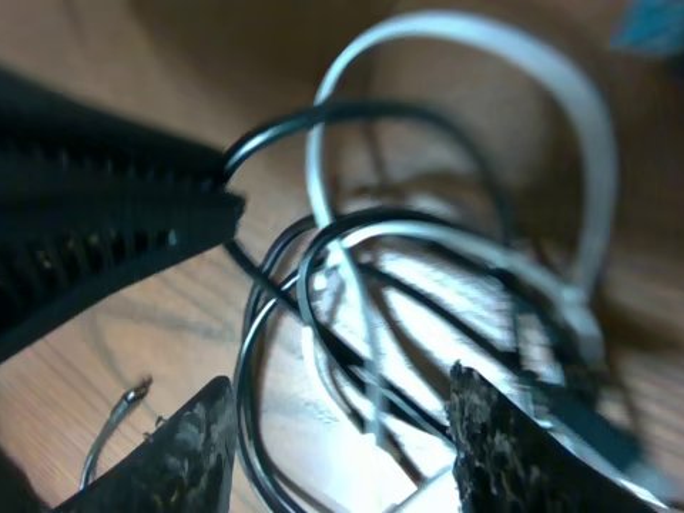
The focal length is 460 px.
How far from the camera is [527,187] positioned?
126mm

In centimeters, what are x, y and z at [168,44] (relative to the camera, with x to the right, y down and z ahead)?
(-6.6, -8.1, 17.4)

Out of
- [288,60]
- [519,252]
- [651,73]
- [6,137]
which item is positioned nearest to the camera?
[6,137]

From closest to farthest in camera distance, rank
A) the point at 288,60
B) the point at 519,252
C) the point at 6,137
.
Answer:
the point at 6,137
the point at 519,252
the point at 288,60

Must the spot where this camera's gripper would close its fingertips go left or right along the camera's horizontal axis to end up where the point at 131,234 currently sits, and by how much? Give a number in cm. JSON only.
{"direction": "left", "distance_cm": 3.9}

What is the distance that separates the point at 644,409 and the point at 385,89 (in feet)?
0.38

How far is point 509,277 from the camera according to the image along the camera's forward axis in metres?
0.13

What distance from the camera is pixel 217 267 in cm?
18.5

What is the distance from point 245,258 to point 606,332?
11.6cm

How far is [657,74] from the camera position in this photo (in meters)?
0.11

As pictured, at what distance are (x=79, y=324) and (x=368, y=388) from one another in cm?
16.6

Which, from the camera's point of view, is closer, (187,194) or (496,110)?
(187,194)

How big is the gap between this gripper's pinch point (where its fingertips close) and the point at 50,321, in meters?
0.06

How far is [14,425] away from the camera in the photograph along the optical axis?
29.8 cm

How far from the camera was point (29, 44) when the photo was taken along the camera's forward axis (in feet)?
0.70

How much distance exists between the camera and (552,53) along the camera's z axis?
0.12 m

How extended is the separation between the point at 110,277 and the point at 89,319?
163mm

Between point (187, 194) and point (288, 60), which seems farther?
point (288, 60)

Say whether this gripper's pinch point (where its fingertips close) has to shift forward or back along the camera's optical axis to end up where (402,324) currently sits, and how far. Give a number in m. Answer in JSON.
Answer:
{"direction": "forward", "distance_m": 0.057}

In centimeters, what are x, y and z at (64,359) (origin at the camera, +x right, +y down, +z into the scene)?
(-15.4, 5.8, 25.3)

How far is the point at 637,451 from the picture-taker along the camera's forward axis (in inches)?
4.96

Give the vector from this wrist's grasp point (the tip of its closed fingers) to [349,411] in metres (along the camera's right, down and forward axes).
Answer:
(0.005, 0.022, 0.074)

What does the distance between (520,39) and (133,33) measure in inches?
5.80

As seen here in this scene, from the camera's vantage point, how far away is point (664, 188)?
4.41 inches

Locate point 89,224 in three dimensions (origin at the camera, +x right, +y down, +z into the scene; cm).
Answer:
(-4.5, -0.6, 8.0)

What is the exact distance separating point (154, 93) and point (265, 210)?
0.07 metres
